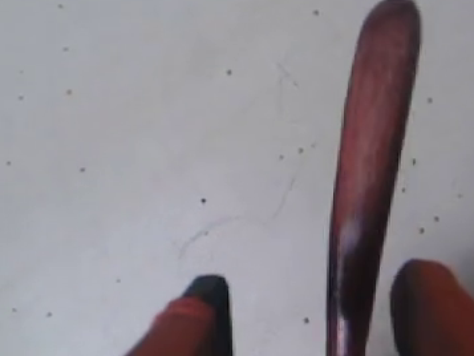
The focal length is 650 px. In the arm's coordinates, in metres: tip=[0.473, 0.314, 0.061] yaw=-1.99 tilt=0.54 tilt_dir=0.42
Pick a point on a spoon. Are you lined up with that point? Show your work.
Spoon: pixel (389, 35)
Where the gripper would land: (352, 304)
Offset right in the picture ≈ 0.007 m
Offset up in the picture ≈ 0.057 m
Picture right, in the arm's axes = (cos(yaw), sin(yaw)) = (cos(-1.99), sin(-1.99)) = (-0.407, -0.913)
Picture up, in the arm's axes = (-sin(yaw), cos(yaw)) = (0.913, -0.407)
Move = offset right × picture right + offset up × picture up = 0.007 × (-0.407, -0.913) + 0.057 × (0.913, -0.407) = (0.049, -0.030) m
New position = tip + move = (0.473, 0.314) + (0.049, -0.030) = (0.522, 0.284) m
Distance to move = √(0.049² + (-0.030)²) = 0.057 m
Lined up (within 0.02 m)? 0.057 ≥ 0.02, so no
